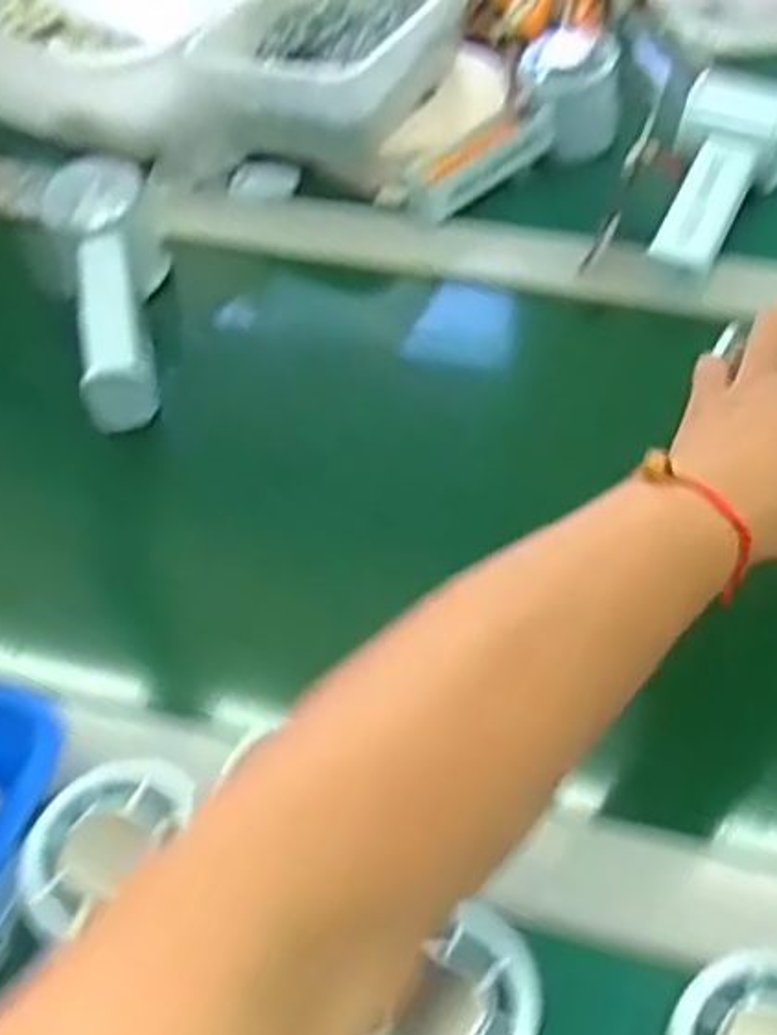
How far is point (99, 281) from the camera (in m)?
0.583
